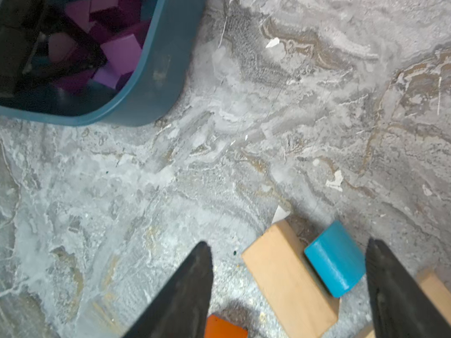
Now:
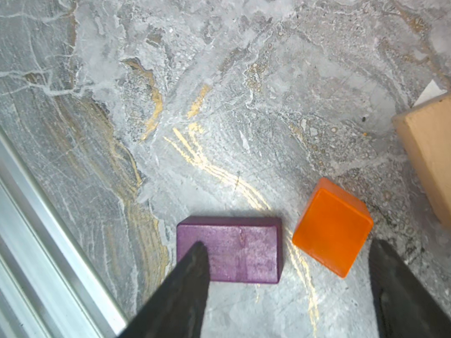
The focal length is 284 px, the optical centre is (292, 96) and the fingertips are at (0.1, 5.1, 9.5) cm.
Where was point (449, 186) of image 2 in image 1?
[279, 307]
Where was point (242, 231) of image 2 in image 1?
out of view
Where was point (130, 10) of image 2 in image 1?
[55, 206]
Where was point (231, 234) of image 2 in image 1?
out of view
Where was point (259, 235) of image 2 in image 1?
out of view
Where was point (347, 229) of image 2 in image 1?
out of view
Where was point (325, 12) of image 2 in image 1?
[195, 171]
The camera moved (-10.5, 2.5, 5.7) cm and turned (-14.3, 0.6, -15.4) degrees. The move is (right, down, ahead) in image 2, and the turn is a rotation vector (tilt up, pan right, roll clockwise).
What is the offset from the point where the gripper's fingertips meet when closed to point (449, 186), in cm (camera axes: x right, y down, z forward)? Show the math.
Match in image 1: (279, 307)
Lens distortion: small
With the camera's turn undone = (279, 307) rotated by (14.3, -0.6, 15.4) degrees = (238, 204)
Disparity in x = 238 - 449 = -211 px
Pixels from centre = 238 - 292 = -54 px
Depth = (focal length · move right - pixels from centre · move ahead) / disparity = (284 · (-10.5) - (-54) · 5.7) / (-211) = (-2982 - (-307.8)) / (-211) = -2674.2 / (-211) = 12.7 cm
Right of the camera ≈ 7.1 cm
Down from the camera ≈ 3.8 cm
From the fingertips = (right, down, depth) - fingertips = (7.1, 3.8, 12.7) - (0.1, 5.1, 9.5) = (7.0, -1.3, 3.2) cm
Between the fingers? no
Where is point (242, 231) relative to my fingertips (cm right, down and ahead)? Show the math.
Match in image 1: out of view, so can't triangulate
Estimated depth ≈ 15.5 cm
Right of the camera ≈ -2.7 cm
Down from the camera ≈ 6.9 cm
From the fingertips = (right, down, depth) - fingertips = (-2.7, 6.9, 15.5) - (0.1, 5.1, 9.5) = (-2.8, 1.8, 6.0) cm
Between the fingers? no
